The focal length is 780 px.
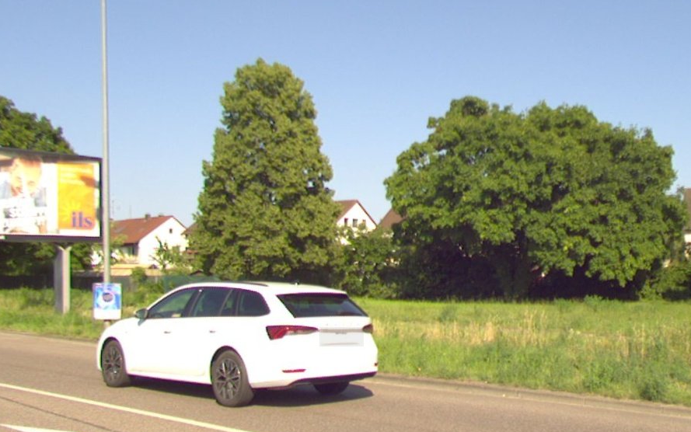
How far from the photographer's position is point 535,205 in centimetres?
3751

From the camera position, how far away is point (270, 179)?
48659 mm

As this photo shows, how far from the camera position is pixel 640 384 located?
360 inches

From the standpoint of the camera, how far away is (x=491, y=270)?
161 feet

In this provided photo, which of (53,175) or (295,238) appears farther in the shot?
(295,238)

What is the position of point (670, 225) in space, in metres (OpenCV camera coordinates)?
(16.09, 0.44, 36.85)

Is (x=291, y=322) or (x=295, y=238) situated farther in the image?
(x=295, y=238)

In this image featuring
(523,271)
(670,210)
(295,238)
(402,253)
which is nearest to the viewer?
(670,210)

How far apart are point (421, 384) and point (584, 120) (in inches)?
1247

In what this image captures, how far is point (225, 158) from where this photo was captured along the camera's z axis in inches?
1926

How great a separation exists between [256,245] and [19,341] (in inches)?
1068

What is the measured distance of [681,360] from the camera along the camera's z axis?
10.7 meters

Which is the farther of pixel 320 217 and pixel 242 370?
pixel 320 217

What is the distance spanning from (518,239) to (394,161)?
27.3 ft

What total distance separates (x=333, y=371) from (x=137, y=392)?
3954 millimetres

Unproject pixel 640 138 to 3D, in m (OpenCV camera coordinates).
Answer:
(15.12, -3.88, 38.57)

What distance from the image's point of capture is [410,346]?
8303 millimetres

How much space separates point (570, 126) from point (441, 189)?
8.67 meters

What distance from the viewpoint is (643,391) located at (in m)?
8.81

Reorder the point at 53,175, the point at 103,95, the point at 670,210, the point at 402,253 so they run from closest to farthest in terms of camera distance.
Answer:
1. the point at 103,95
2. the point at 53,175
3. the point at 670,210
4. the point at 402,253

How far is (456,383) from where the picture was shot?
34.8 feet

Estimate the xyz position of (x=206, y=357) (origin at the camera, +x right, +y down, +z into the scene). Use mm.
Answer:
(-1636, 1650, 9472)

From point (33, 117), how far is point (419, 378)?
6070 centimetres
